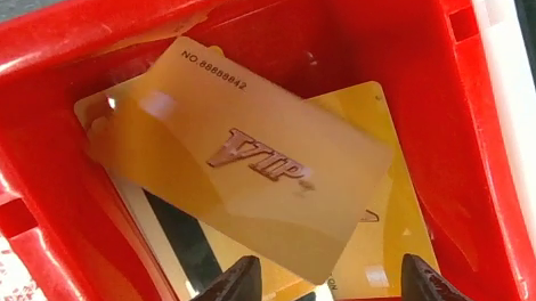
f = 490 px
The length of the orange-tan card @ column 252, row 159 is about 0.09 m.
The true width of the orange-tan card @ column 252, row 159 is 0.05 m.
Relative to the camera, the orange-tan card @ column 252, row 159 sits at a depth of 0.16 m.
